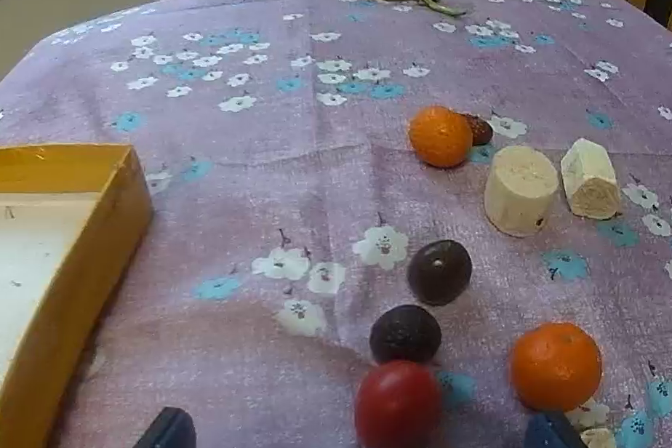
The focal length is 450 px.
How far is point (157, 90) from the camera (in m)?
0.314
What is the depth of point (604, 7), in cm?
46.8
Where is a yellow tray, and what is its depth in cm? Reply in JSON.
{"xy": [126, 195], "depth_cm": 19.6}
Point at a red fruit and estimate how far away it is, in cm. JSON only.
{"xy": [396, 406], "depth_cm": 13.7}
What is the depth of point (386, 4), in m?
0.422
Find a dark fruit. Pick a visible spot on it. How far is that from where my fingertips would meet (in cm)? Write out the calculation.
Where the fingertips would meet: at (357, 404), depth ≈ 13.1 cm
Dark fruit: at (406, 334), depth ≈ 15.8 cm
Forward = object depth - fingertip depth = 15.8 - 13.1 = 2.7 cm
Right of the fingertips ≈ 1.7 cm
Down from the fingertips ≈ -1.8 cm
Total distance = sqrt(forward^2 + right^2 + down^2) = sqrt(2.7^2 + 1.7^2 + (-1.8)^2) = 3.7 cm
